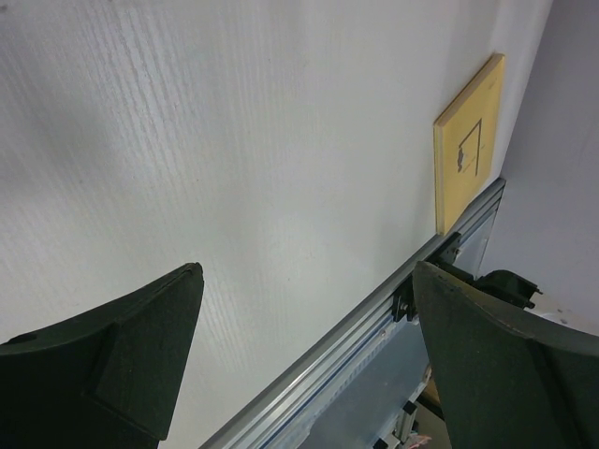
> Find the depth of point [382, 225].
about 42.4 cm
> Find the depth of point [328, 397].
about 51.0 cm
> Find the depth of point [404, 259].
about 52.3 cm
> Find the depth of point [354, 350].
about 51.5 cm
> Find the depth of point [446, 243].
about 61.9 cm
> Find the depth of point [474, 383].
about 9.3 cm
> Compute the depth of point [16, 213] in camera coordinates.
about 15.8 cm
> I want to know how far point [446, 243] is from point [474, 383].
about 56.2 cm
